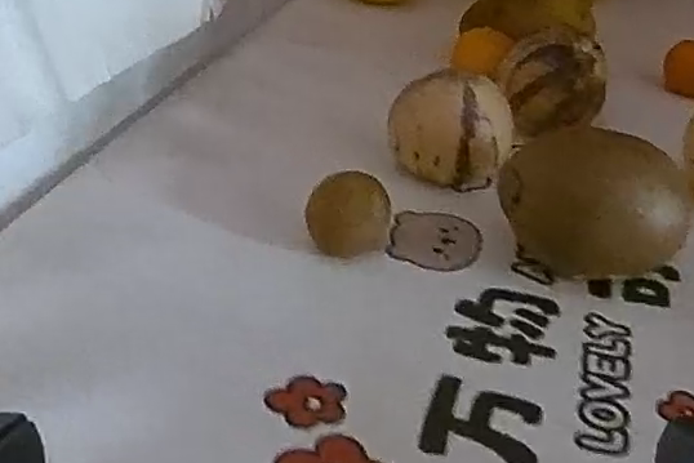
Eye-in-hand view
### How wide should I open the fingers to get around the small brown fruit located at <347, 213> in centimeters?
2.9 centimeters

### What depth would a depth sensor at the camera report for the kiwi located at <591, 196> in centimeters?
29.9 centimeters

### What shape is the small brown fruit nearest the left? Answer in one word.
Round

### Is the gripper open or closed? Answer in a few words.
It is open.

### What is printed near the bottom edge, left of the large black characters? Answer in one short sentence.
It is a pair of red flowers.

